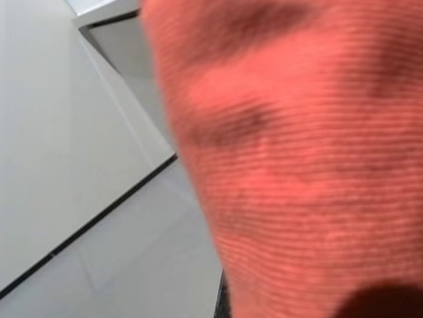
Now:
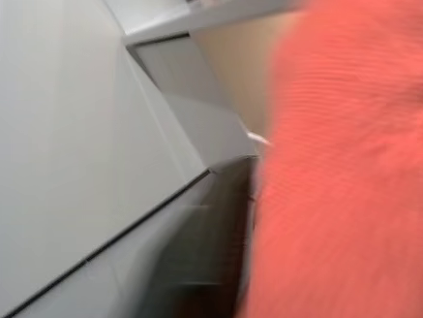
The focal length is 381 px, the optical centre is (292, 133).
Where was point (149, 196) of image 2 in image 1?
[115, 184]
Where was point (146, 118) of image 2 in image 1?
[107, 104]
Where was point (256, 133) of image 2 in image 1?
hidden
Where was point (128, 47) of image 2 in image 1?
[81, 29]
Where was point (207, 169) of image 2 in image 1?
[174, 153]
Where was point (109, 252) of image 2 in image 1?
[77, 244]
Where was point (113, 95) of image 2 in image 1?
[69, 81]
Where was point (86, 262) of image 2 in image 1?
[53, 255]
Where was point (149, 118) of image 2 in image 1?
[110, 104]
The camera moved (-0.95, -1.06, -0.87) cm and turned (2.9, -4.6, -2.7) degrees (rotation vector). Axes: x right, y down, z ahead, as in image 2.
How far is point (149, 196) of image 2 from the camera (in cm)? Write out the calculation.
Same point in image 1: (115, 184)
Lens distortion: small
Without the rotation = (115, 184) rotated by (-2.9, 4.6, 2.7) degrees = (147, 194)
Disparity in x = 147 - 149 = -2 px, too small to triangulate
Depth by eye ~ 185.1 cm
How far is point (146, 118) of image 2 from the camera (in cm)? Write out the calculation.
Same point in image 1: (107, 104)
Lens distortion: small
Without the rotation = (107, 104) rotated by (-2.9, 4.6, 2.7) degrees = (145, 116)
Disparity in y = 116 - 118 = -2 px, too small to triangulate
Depth by eye ~ 175.3 cm
